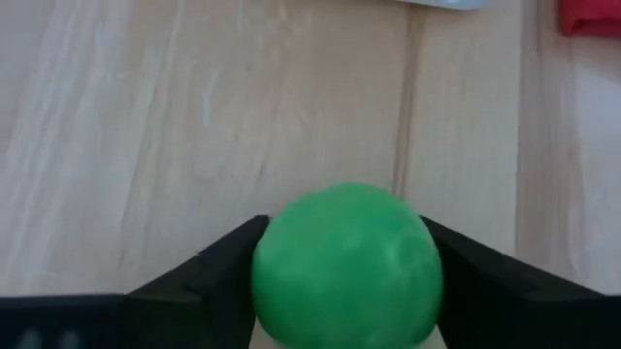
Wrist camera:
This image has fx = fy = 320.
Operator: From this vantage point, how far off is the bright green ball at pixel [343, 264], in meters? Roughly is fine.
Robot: 0.07
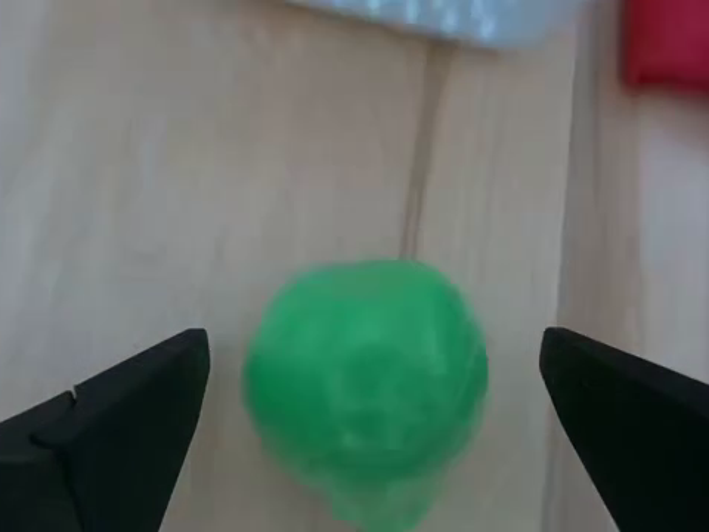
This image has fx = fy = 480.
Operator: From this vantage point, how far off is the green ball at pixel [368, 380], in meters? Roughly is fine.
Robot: 0.09
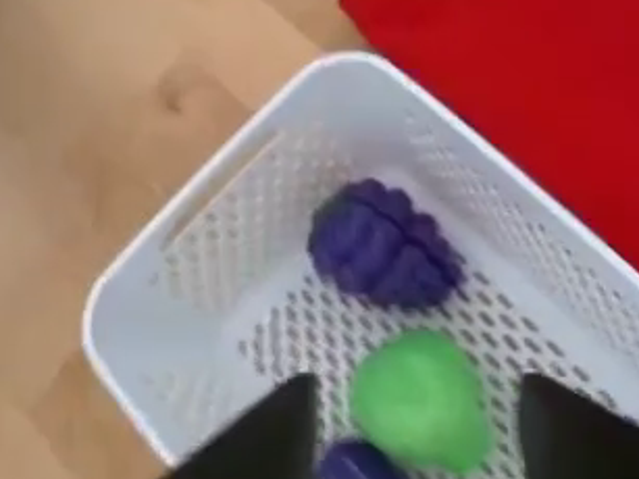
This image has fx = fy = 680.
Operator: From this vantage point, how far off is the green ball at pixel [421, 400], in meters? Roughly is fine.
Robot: 0.23
